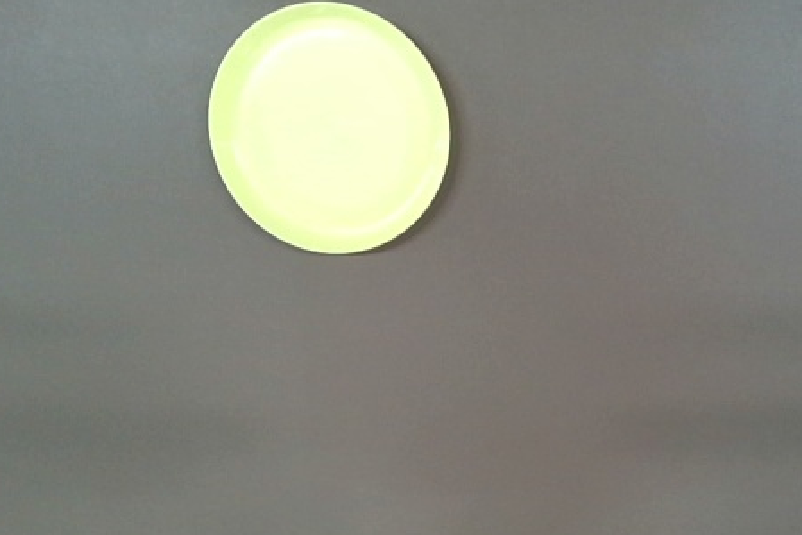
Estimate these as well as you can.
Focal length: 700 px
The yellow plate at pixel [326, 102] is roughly 18.4 centimetres across.
